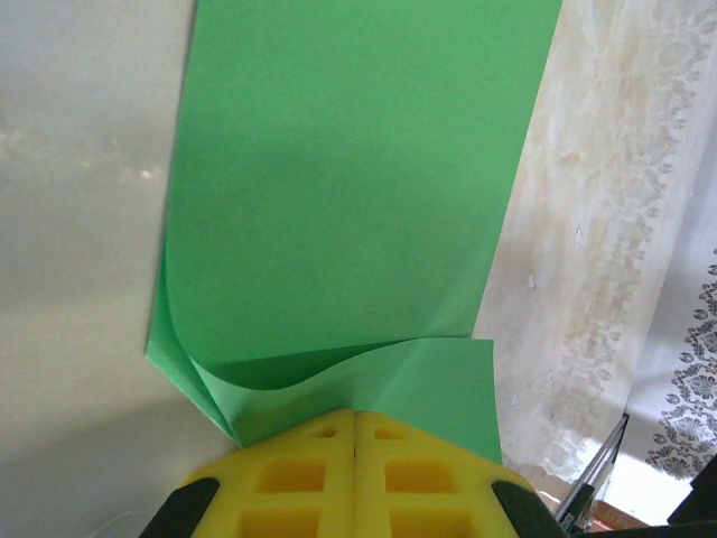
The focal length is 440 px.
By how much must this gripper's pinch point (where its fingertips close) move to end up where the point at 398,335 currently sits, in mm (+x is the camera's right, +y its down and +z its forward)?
(10, -20, 7)

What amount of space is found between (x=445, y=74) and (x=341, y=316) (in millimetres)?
53

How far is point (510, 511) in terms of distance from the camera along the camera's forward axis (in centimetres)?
5.7

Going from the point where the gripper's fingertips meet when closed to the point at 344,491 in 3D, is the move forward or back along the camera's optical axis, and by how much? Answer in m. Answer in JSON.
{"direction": "back", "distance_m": 0.032}

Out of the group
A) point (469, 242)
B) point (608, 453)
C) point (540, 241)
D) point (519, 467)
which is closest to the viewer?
point (469, 242)

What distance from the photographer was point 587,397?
32.4cm

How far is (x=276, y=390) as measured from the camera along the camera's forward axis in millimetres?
76

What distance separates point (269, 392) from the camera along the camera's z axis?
0.246 ft

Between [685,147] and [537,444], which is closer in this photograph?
[537,444]

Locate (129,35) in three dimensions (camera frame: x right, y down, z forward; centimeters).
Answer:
(-2.4, -2.5, 4.7)

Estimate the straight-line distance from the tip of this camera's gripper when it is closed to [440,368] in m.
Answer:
0.034

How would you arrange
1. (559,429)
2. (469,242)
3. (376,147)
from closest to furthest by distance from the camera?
(376,147)
(469,242)
(559,429)

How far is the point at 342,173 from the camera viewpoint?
75 millimetres

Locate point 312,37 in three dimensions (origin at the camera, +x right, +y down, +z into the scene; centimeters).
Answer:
(-0.6, -3.4, 6.4)

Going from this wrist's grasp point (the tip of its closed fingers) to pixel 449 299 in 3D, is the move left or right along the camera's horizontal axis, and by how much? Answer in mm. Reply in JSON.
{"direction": "right", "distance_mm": 25}

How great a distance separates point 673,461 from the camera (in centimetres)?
58.6

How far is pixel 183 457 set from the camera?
0.066 m

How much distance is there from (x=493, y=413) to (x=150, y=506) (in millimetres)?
106

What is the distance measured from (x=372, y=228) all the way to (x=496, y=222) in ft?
0.178

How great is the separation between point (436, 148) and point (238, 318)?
5.5cm

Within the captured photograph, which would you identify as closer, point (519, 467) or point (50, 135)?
point (50, 135)

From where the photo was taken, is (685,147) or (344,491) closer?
(344,491)

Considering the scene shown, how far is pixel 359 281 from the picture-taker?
86mm

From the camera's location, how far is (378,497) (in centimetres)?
6.0

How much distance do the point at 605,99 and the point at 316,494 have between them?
0.613 feet

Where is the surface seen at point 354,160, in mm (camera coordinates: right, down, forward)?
(1, -19, 77)

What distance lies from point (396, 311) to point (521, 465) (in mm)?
174
